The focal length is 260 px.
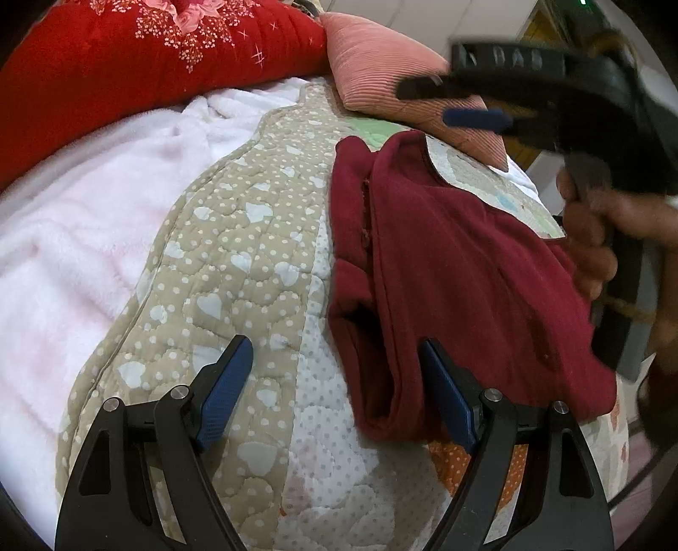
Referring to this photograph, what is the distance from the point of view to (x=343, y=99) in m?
0.29

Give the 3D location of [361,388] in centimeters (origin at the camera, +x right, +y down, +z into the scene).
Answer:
(1.2, 5.1, 11.1)

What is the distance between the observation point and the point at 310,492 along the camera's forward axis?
79mm

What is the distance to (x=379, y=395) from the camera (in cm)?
11.0

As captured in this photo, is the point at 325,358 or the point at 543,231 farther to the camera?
the point at 543,231

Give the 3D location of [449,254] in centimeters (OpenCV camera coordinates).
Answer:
(7.0, -1.4, 14.9)

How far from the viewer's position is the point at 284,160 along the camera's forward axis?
203mm

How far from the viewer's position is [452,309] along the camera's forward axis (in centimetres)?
13.6

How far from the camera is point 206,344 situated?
0.334 ft

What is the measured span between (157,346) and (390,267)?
11.8cm

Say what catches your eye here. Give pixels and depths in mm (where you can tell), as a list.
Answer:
- beige quilted heart-print coverlet (237, 237): 141 mm
- fluffy white blanket (85, 221)

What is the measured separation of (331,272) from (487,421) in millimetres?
116

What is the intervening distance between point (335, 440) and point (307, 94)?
0.42m

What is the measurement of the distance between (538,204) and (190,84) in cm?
78.9

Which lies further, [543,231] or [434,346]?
[543,231]

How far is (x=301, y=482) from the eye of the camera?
8.1cm

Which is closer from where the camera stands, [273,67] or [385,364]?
[385,364]

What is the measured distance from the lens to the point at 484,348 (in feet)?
0.43
